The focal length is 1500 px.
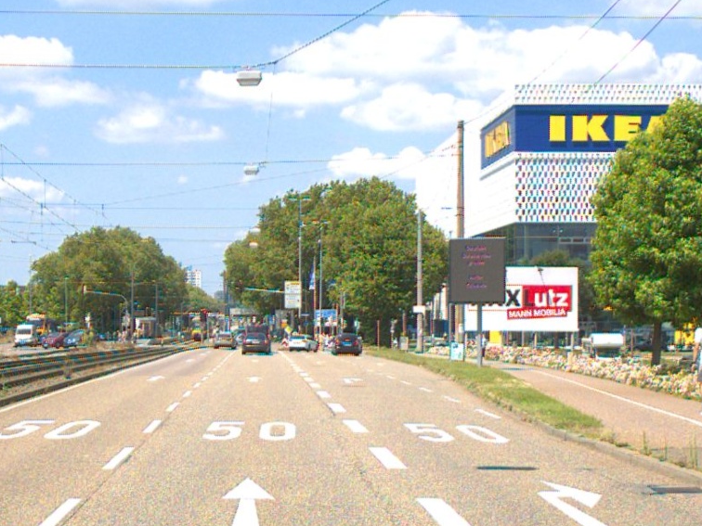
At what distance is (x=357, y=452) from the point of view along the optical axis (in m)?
19.9

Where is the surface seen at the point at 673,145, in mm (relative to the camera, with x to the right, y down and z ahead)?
(8208, -2847, 38658)

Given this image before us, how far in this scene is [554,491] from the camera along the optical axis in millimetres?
15365

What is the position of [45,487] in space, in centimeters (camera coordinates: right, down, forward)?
(-311, 219, 1515)

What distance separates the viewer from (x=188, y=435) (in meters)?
22.7

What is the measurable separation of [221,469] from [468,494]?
140 inches

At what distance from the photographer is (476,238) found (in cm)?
6565

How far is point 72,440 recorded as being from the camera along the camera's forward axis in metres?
21.5

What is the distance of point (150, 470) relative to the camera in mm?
17016

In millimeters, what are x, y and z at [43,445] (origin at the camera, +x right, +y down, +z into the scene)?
(-4238, 2403, 20438)

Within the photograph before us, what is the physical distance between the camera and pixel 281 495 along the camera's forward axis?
1457cm

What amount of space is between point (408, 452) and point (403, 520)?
7.03m

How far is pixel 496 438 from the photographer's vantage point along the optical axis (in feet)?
74.5

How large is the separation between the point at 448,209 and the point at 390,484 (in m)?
60.6

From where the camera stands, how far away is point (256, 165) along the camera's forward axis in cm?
6719

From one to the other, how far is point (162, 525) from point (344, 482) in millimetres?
4043

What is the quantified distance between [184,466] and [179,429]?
633 centimetres
